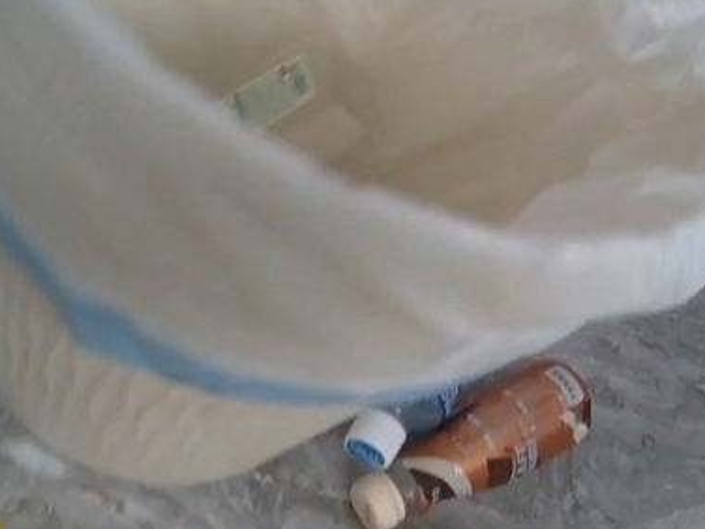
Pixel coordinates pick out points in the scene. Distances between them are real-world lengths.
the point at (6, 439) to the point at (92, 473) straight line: 4.5 centimeters
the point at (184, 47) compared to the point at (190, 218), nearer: the point at (190, 218)
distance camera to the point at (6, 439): 36.8 centimeters
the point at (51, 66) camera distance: 13.5 centimeters
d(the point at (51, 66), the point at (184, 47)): 26.7 centimeters
